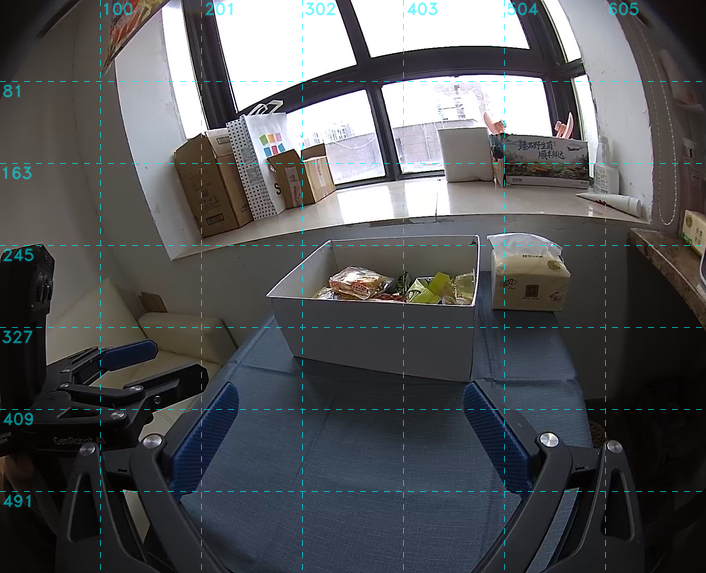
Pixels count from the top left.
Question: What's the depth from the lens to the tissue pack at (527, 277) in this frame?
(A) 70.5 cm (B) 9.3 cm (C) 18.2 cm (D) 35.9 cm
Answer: (D) 35.9 cm

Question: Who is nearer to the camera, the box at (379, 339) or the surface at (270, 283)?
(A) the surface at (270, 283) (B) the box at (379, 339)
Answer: (B) the box at (379, 339)

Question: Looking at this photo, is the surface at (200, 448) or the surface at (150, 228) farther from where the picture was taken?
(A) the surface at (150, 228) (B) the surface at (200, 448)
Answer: (A) the surface at (150, 228)

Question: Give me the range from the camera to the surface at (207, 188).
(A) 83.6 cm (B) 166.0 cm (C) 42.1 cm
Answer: (A) 83.6 cm

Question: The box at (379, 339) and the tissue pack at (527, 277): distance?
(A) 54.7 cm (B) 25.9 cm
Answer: (B) 25.9 cm

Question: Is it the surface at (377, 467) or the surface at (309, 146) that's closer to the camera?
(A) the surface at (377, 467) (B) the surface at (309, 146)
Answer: (A) the surface at (377, 467)

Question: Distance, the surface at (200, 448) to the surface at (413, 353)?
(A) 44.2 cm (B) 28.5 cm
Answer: (B) 28.5 cm

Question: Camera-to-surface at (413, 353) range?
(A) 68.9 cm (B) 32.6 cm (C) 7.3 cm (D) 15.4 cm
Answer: (B) 32.6 cm

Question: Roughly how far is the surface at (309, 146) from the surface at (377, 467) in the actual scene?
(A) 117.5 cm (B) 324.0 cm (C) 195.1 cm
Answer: (A) 117.5 cm

